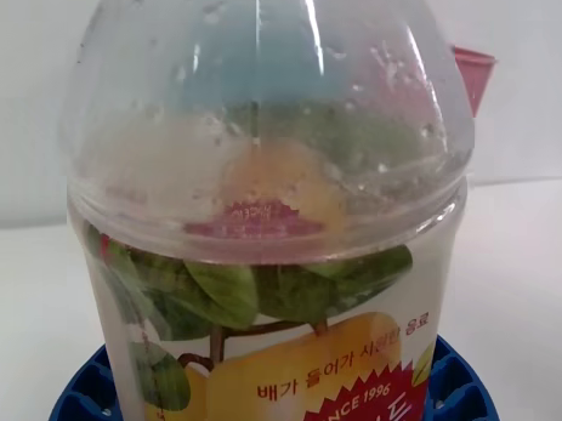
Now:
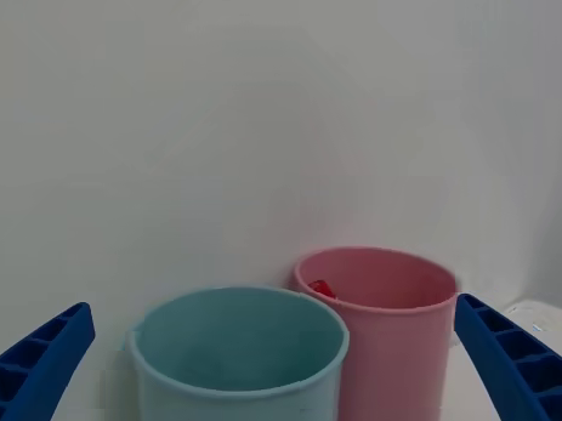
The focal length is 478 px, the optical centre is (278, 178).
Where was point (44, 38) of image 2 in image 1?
out of view
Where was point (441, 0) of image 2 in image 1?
out of view
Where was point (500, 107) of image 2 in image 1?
out of view
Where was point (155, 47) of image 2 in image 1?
out of view
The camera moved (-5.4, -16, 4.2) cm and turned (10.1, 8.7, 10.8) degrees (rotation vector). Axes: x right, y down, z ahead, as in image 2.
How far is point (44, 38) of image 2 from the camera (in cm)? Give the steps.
Match in image 1: out of view, so can't triangulate
Depth ≈ 32.7 cm
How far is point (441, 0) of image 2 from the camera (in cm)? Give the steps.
Match in image 1: out of view, so can't triangulate
Depth ≈ 59.7 cm
